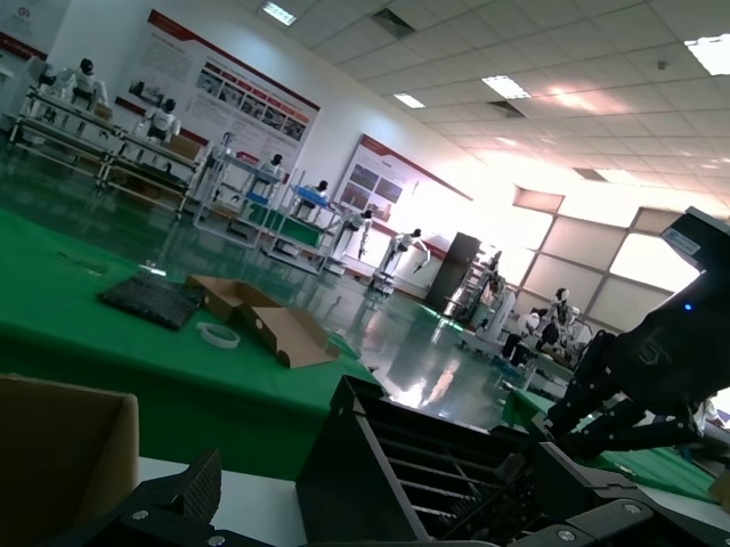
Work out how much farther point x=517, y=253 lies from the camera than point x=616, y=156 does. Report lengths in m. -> 2.27 m.
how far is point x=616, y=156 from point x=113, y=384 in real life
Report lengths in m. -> Straight line: 7.27 m.
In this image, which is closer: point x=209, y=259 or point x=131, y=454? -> Point x=131, y=454 is nearer.
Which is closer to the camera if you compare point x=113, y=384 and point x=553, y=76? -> Should be point x=113, y=384.
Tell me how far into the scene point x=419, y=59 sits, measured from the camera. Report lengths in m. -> Estimated at 6.15 m.
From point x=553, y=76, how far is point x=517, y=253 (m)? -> The distance is about 4.11 m.
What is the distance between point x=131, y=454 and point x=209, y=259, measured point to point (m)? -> About 5.04 m.
